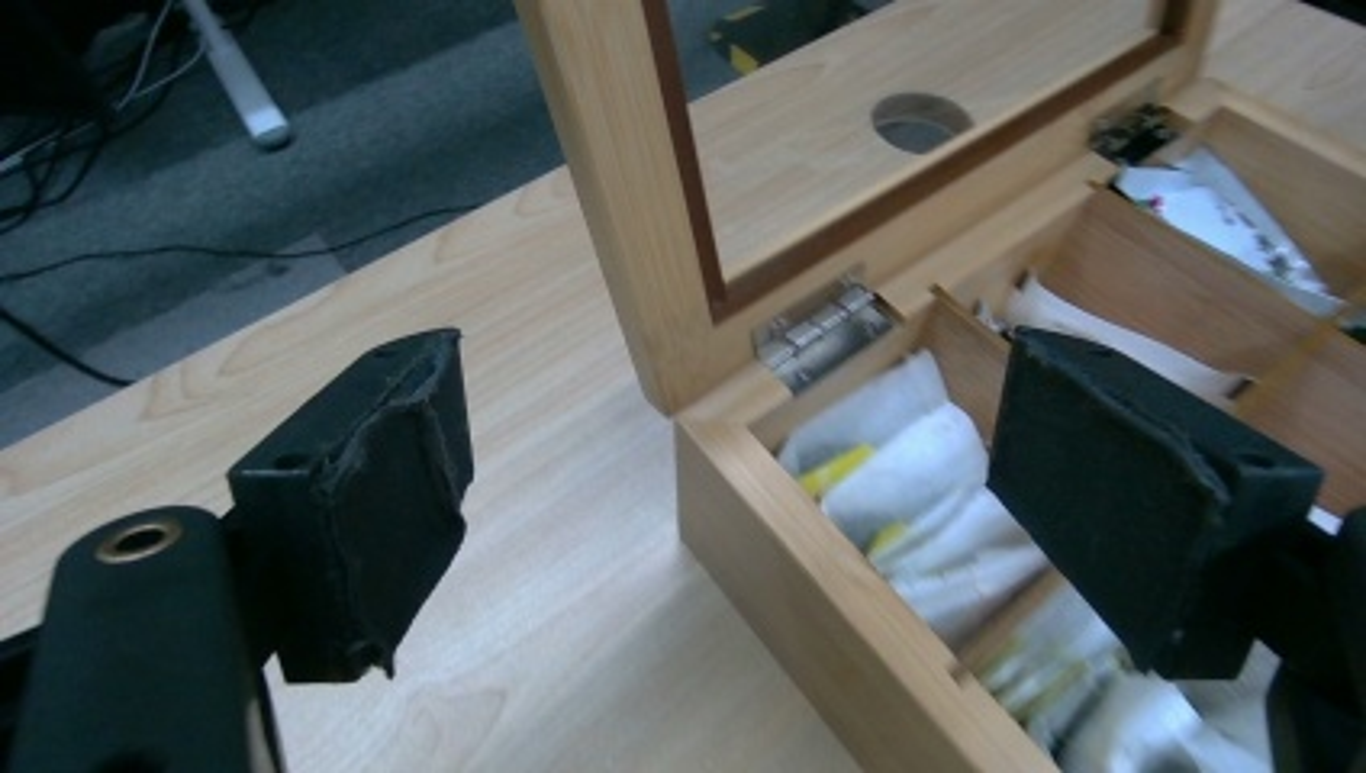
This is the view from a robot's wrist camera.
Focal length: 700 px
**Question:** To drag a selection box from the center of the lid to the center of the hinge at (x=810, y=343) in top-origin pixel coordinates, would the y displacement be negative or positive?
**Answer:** positive

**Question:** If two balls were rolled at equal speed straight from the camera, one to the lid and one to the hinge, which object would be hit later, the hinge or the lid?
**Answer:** the lid

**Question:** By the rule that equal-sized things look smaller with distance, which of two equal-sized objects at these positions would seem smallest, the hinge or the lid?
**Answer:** the lid

